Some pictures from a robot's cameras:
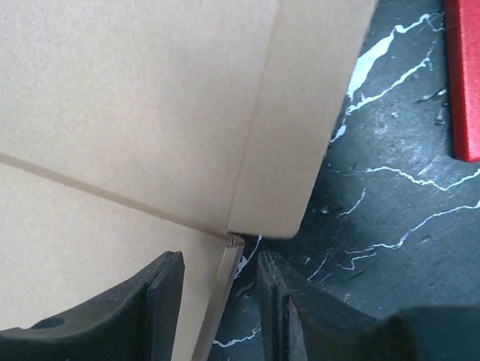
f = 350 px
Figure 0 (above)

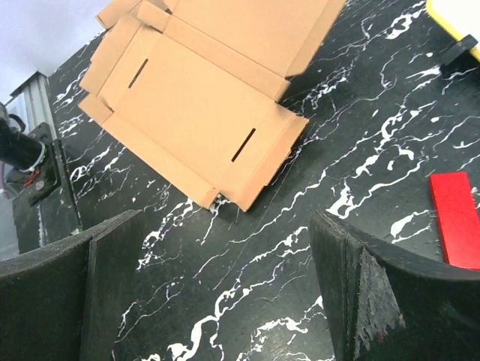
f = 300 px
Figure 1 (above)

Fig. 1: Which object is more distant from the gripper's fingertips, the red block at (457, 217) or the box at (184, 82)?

The box

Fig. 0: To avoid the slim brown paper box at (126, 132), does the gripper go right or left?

Right

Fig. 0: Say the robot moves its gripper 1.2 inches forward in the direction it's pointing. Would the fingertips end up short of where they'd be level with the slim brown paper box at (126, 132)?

Yep

